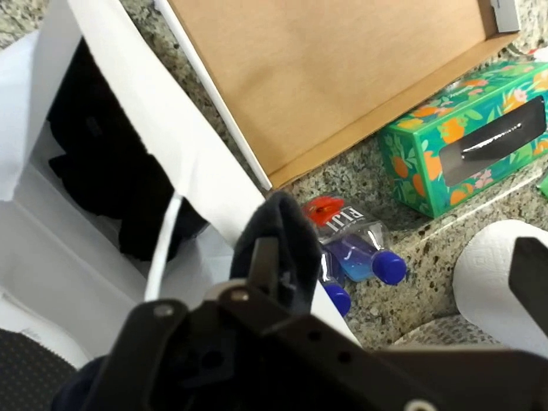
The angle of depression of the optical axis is 66 deg.
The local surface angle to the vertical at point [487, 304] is 2 deg.
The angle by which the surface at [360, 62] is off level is 1 deg.
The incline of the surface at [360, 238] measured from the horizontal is 58 deg.
